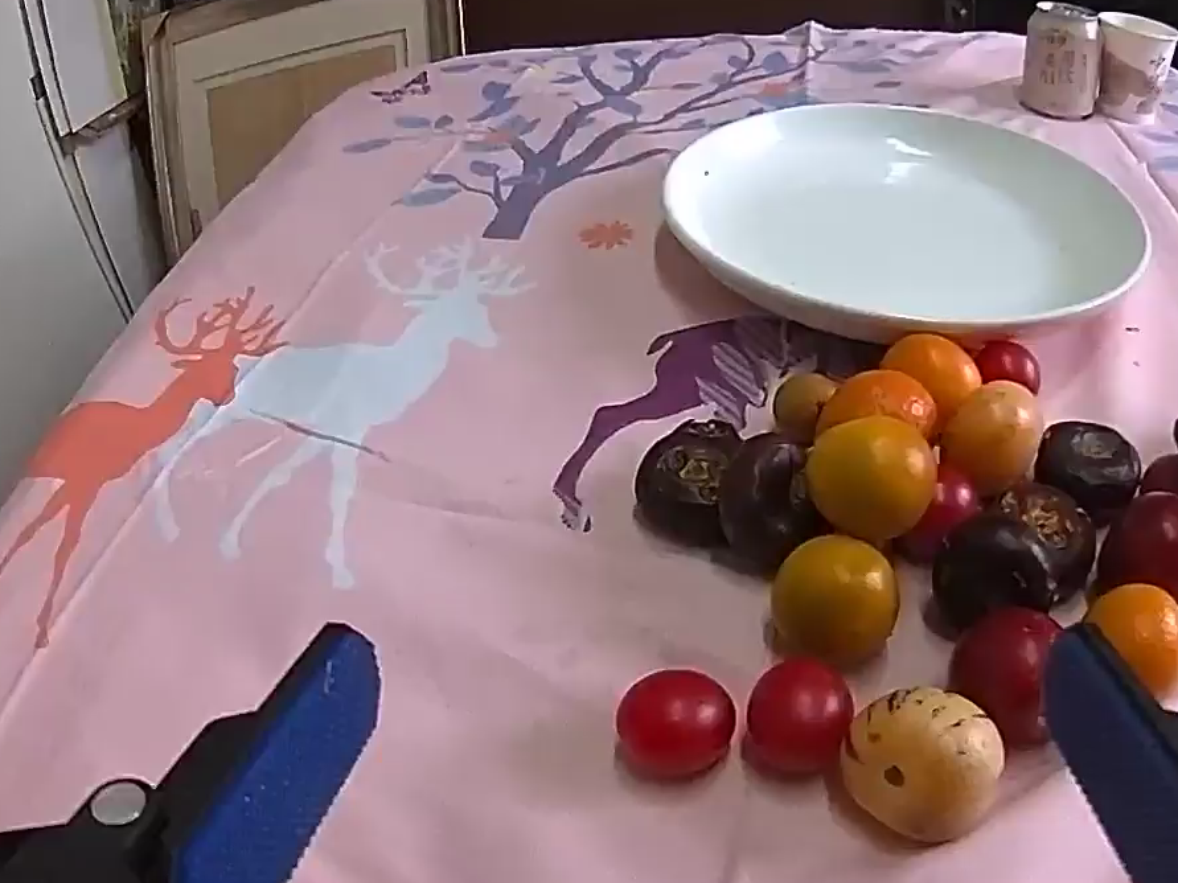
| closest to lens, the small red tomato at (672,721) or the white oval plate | small red tomato |
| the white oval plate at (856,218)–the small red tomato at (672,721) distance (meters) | 0.321 |
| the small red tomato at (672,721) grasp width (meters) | 0.031 |
